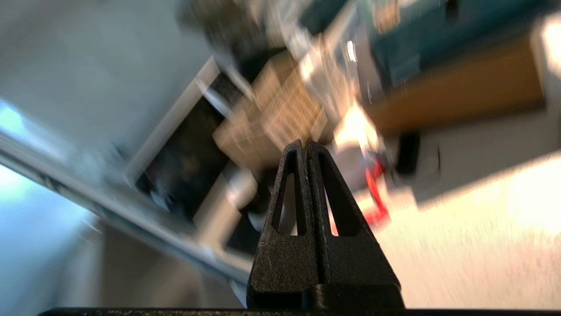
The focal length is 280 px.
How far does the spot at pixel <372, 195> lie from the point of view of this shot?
About 55.3 cm.

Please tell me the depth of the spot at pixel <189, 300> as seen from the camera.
About 78.3 cm.

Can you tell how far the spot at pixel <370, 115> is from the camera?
About 58.8 cm.

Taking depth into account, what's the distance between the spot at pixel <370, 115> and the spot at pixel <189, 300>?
About 68.8 cm.

